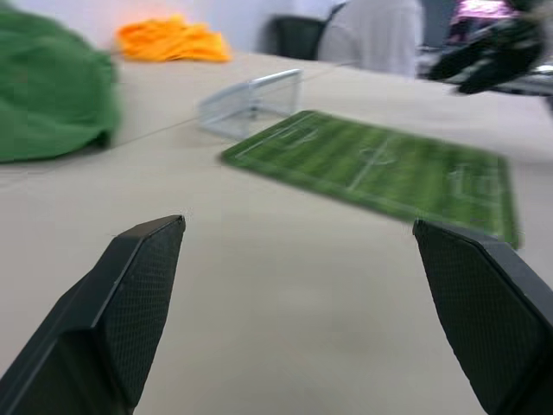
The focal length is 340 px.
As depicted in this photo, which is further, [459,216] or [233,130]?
[233,130]

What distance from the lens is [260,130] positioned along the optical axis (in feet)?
1.166

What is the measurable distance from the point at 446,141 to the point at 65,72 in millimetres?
404

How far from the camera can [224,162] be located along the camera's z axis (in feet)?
0.936

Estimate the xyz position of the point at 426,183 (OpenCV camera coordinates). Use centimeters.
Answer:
(12.3, -2.0, 27.7)

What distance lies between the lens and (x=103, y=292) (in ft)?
0.197

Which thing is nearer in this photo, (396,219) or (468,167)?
(396,219)

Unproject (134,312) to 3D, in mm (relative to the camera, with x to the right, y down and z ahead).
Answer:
(-28, 20, 67)

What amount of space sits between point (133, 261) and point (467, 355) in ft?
0.242

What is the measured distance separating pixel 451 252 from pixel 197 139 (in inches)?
11.17

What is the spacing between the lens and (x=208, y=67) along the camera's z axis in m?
0.663

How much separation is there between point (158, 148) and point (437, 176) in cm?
24.7

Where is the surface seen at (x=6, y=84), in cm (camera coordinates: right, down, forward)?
(-25.7, -11.9, 32.0)

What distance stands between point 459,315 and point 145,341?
7.0cm

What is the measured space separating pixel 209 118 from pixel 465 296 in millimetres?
311

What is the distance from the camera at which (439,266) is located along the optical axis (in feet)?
0.285

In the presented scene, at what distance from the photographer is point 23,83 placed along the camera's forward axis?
1.063 ft

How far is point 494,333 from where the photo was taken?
66 mm

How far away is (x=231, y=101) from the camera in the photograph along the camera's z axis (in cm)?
32.2

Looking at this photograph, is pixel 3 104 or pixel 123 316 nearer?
pixel 123 316

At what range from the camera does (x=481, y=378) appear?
0.227 ft

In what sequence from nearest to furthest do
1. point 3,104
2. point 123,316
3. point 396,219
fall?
point 123,316 → point 396,219 → point 3,104

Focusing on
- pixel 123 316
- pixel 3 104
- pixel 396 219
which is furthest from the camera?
pixel 3 104
